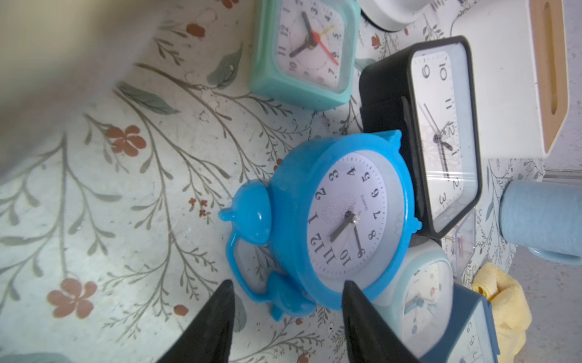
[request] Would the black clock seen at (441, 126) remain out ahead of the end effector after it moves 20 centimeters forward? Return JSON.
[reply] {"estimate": false}
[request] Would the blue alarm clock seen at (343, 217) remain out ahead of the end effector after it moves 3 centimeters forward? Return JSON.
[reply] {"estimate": true}
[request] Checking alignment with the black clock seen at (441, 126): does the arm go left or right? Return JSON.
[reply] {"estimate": "right"}
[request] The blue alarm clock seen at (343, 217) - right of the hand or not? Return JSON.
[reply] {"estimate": true}
